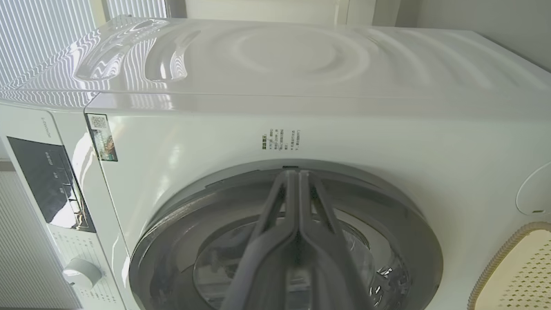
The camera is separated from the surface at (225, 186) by 416 millimetres.
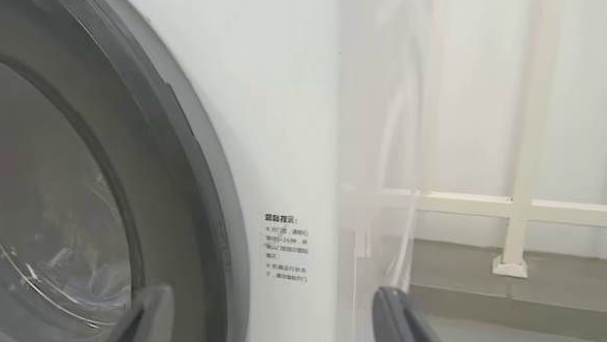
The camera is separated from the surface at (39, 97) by 378 millimetres.
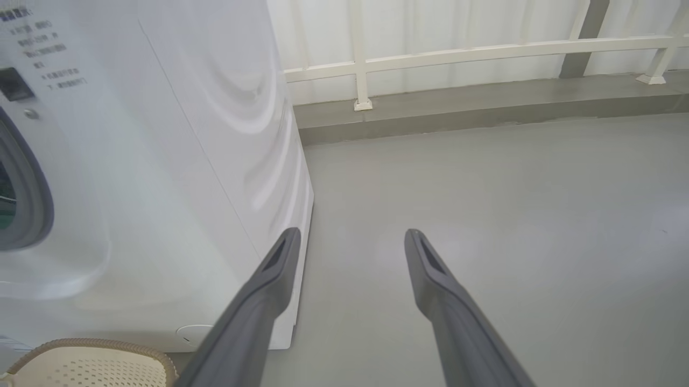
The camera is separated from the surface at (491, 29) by 978 millimetres.
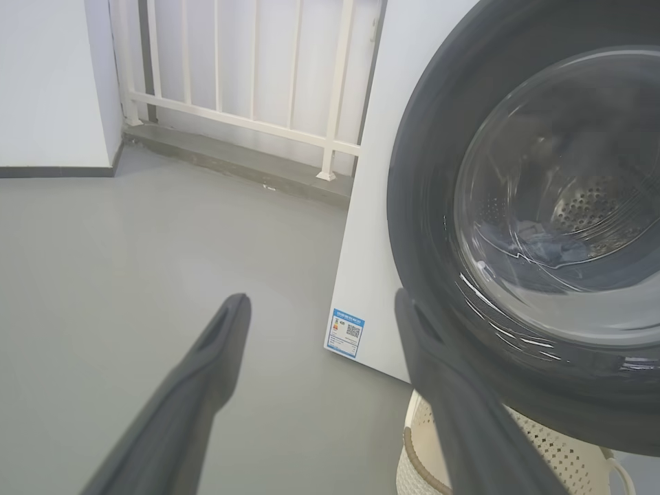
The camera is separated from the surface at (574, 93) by 387 millimetres.
